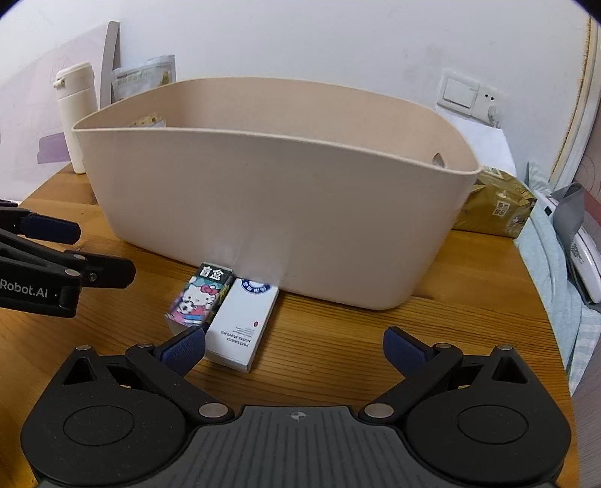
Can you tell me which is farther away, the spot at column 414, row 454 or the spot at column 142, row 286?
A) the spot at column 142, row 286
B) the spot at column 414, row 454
A
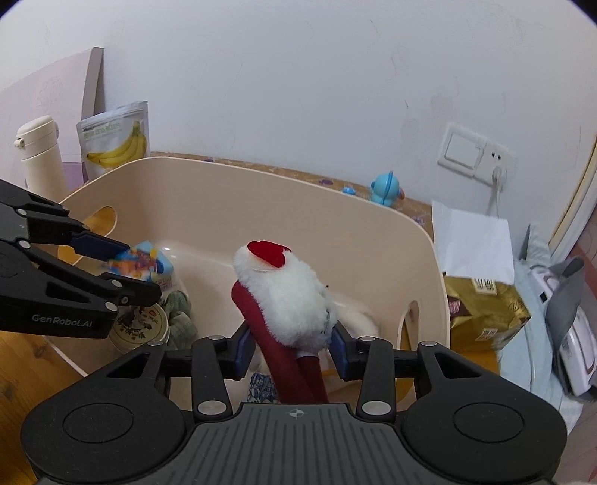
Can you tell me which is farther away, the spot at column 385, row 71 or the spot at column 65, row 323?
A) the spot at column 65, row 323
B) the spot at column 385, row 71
B
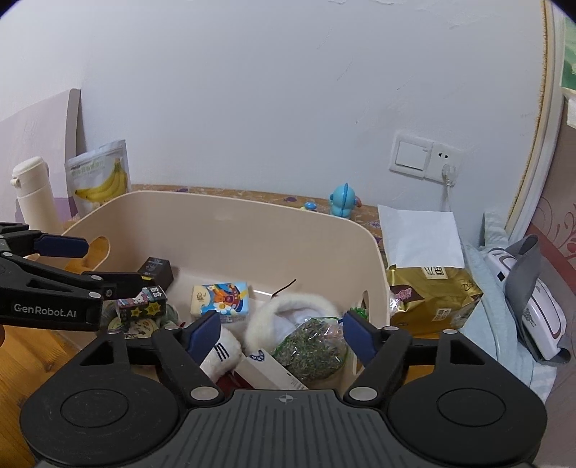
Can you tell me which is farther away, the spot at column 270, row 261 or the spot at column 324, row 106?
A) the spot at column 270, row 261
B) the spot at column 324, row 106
B
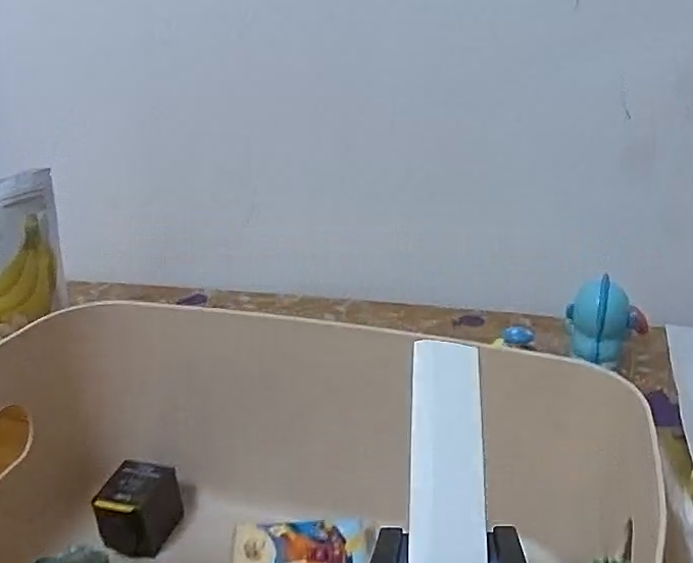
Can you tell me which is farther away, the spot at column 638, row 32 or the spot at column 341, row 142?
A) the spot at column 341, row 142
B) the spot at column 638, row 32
A
